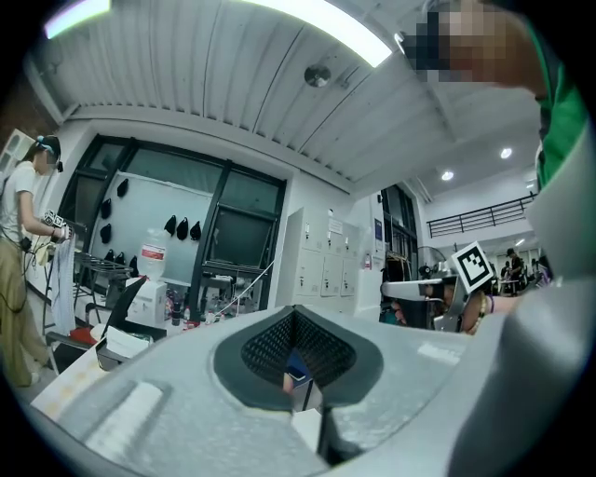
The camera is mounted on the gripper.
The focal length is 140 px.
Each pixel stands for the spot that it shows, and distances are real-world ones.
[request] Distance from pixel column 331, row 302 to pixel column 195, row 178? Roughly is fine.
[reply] Approx. 246 cm.
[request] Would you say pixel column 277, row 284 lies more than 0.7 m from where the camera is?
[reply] Yes.
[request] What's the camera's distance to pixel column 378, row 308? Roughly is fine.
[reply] Approx. 174 cm.
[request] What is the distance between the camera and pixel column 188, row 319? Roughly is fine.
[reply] Approx. 122 cm.
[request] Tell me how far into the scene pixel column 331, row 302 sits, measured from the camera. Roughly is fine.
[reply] Approx. 143 cm.
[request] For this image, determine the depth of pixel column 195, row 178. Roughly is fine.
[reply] Approx. 173 cm.
